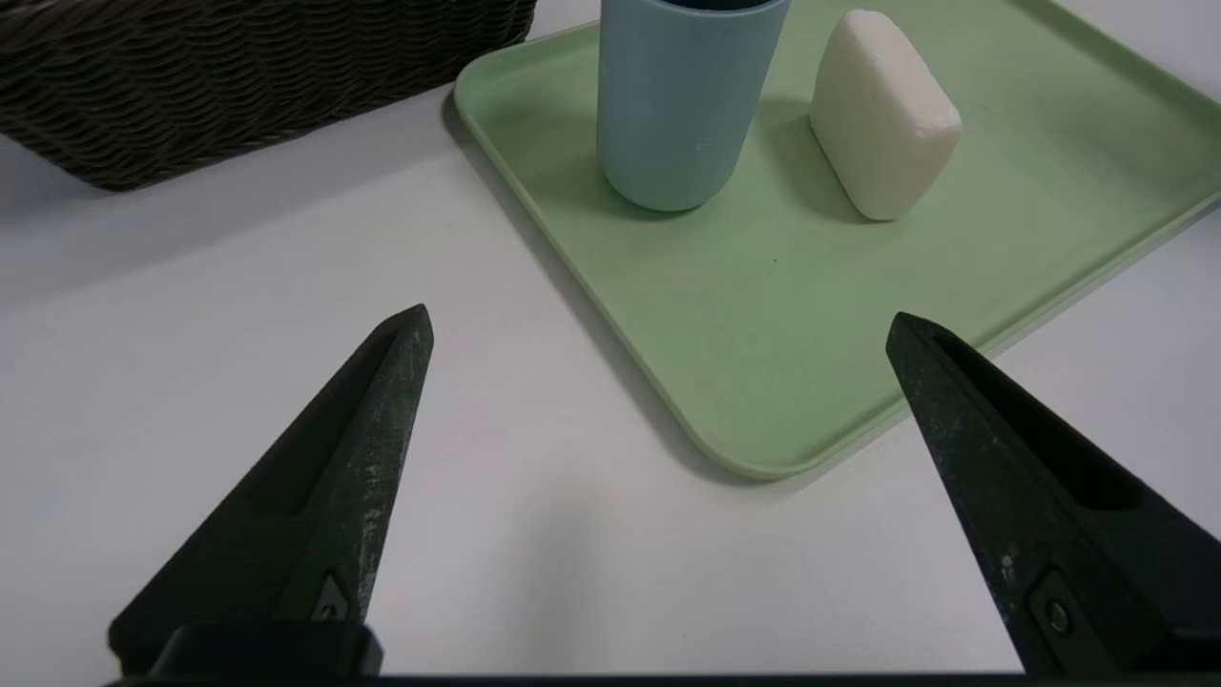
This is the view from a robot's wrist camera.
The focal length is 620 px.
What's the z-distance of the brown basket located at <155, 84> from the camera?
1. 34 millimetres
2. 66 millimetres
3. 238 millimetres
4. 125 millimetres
3. 238 millimetres
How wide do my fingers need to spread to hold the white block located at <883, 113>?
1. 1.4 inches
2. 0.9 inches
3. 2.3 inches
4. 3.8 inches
3. 2.3 inches
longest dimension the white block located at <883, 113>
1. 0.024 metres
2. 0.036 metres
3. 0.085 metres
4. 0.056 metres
3. 0.085 metres
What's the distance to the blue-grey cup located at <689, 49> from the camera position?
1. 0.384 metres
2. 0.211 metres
2. 0.211 metres
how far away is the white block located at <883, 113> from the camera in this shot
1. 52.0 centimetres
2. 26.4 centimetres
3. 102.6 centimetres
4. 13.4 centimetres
2. 26.4 centimetres
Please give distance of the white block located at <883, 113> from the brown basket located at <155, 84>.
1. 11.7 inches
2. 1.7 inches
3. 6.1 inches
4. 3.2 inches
1. 11.7 inches
